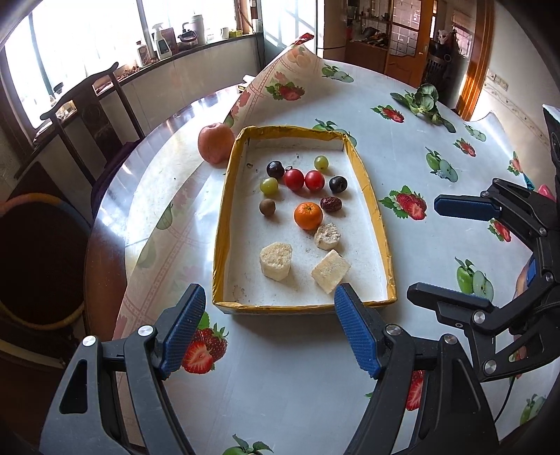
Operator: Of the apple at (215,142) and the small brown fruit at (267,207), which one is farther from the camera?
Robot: the apple
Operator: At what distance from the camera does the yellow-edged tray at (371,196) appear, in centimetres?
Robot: 25.8 cm
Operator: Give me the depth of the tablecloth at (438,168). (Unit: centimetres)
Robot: 33.4 cm
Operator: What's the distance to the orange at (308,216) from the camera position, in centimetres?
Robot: 25.2 cm
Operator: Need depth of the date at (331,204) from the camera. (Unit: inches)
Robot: 10.8 in
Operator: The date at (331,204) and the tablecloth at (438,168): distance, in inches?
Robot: 11.5 in
